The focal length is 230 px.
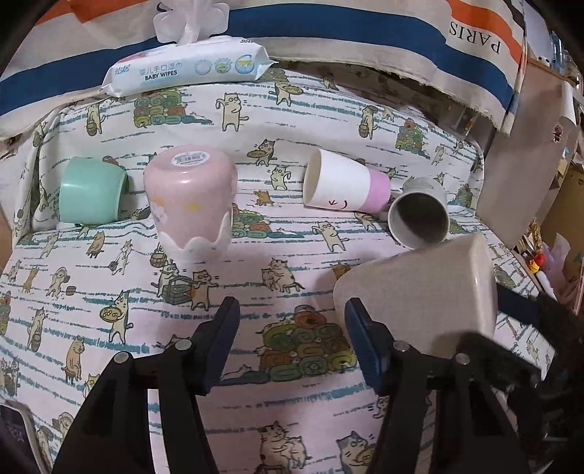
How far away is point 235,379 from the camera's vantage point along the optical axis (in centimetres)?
13.4

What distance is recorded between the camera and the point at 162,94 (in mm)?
197

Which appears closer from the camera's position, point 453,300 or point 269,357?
point 453,300

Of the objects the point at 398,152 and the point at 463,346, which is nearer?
the point at 463,346

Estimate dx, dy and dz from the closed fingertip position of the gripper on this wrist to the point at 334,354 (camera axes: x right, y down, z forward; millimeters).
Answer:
(34, 52, 29)

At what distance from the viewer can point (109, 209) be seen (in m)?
0.21

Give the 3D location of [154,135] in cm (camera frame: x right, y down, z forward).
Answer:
(-17.9, -14.3, 23.1)

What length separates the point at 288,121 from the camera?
0.26m

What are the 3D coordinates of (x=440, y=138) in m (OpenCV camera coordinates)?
(0.297, -0.209, 0.335)

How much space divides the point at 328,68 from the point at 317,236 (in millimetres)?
361

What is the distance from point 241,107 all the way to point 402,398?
0.30 metres

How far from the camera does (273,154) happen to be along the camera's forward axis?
0.30 m

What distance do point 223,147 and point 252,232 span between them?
0.398ft

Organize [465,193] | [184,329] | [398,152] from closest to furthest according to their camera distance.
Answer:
[184,329] < [398,152] < [465,193]

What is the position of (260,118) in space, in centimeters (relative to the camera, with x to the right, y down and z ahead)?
(-3.9, -15.8, 25.0)

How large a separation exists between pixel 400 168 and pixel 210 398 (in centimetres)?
43.6

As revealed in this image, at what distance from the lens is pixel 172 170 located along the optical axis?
15.3 cm

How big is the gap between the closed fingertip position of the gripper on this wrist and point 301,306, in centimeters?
6.3

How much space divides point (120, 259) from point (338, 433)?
25.4cm

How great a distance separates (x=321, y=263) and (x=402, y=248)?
12.5 cm

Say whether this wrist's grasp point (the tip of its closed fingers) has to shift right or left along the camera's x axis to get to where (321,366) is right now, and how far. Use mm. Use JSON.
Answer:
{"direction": "right", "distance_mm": 23}

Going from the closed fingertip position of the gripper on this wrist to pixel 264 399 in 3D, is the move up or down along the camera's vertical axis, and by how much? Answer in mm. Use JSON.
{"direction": "down", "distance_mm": 72}

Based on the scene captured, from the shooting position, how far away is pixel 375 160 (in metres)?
0.34

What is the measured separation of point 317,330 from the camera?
17.5 centimetres

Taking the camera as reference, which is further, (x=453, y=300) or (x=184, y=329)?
(x=184, y=329)

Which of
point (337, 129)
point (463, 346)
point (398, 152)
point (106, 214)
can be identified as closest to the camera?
point (463, 346)

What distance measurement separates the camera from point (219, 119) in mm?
238
